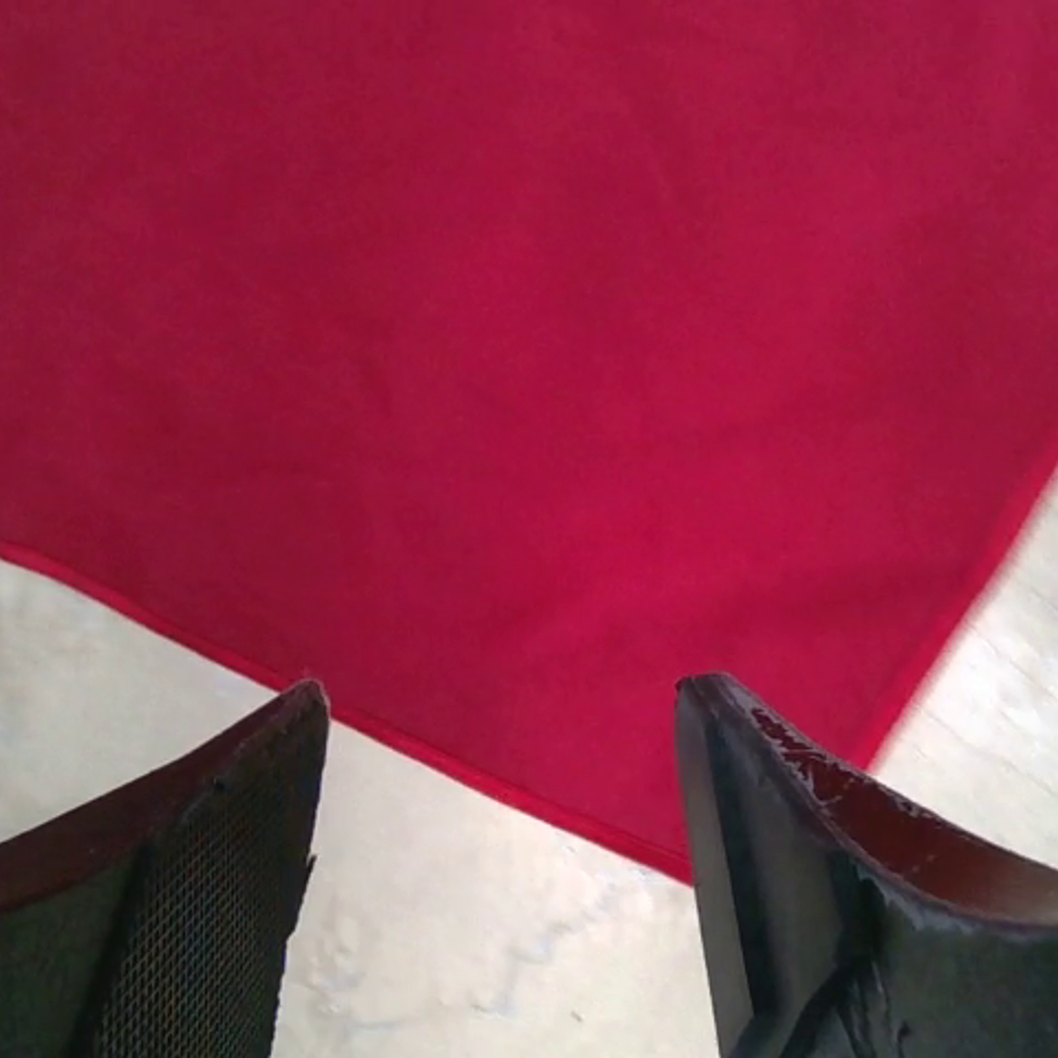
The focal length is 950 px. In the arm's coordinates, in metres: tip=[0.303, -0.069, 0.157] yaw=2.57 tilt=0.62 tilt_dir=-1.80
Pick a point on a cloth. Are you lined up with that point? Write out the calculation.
Cloth: at (514, 347)
Going straight down, the gripper lands at: (648, 502)
Offset right in the image ~ -0.041 m
Offset up in the image ~ 0.045 m
Image right, in the arm's axes = (cos(yaw), sin(yaw)) = (cos(2.57), sin(2.57)) = (-0.841, 0.541)
Image up, in the arm's axes = (-sin(yaw), cos(yaw)) = (-0.541, -0.841)
Move = offset right * image right + offset up * image up = -0.041 * (-0.841, 0.541) + 0.045 * (-0.541, -0.841) = (0.010, -0.060) m
New position = tip + move = (0.303, -0.069) + (0.010, -0.060) = (0.313, -0.129) m
Distance to move = sqrt(0.010**2 + (-0.060)**2) = 0.061 m
Lined up (within 0.02 m)? 0.061 >= 0.02, so no
